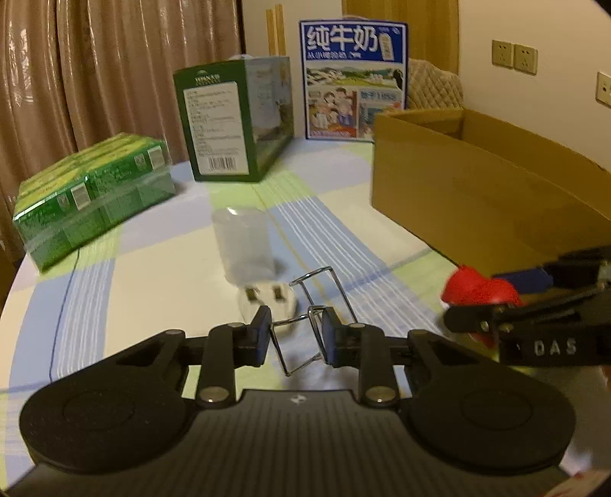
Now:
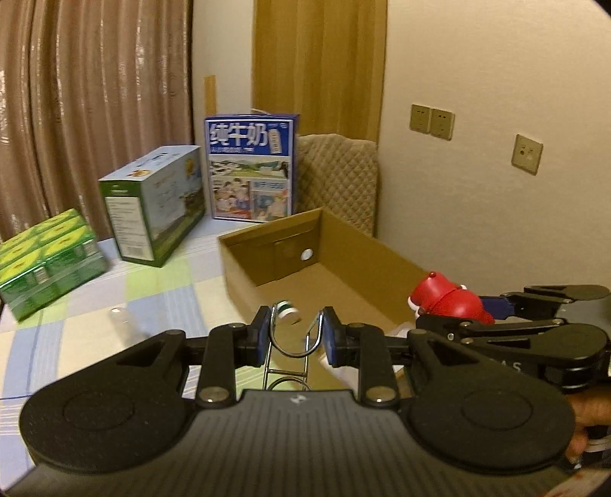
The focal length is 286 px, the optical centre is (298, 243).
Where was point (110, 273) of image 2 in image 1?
[181, 196]
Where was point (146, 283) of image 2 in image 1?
[243, 200]
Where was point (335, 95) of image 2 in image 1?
[420, 23]
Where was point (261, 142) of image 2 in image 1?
[370, 47]
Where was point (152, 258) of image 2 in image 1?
[246, 171]
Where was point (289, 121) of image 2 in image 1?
[402, 27]
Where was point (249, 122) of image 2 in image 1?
[355, 25]
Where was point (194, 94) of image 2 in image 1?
[246, 36]
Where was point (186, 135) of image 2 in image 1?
hidden
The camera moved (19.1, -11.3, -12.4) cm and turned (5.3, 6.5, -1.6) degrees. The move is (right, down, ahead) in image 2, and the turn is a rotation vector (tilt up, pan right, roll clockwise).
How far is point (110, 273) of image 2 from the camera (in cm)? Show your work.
Same point in image 1: (181, 196)
Lens distortion: too large to triangulate
Estimated depth ≈ 54.9 cm
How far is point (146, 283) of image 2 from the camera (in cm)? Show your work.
Same point in image 1: (243, 200)
Lens distortion: too large to triangulate
Estimated depth ≈ 53.3 cm
